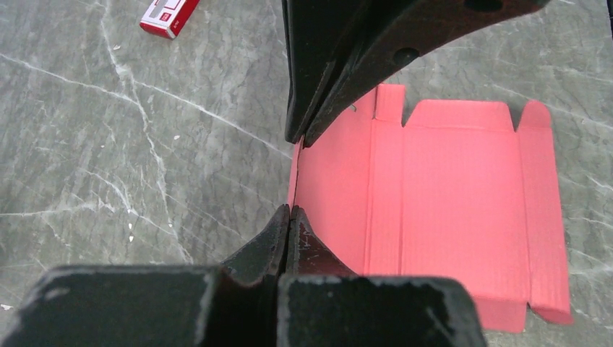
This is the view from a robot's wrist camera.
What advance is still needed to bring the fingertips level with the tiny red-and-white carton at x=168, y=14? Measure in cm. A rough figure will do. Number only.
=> 24
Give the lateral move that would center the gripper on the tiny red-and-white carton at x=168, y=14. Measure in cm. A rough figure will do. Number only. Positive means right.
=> -13
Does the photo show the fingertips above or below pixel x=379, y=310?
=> above
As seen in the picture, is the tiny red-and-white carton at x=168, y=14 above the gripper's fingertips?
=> yes
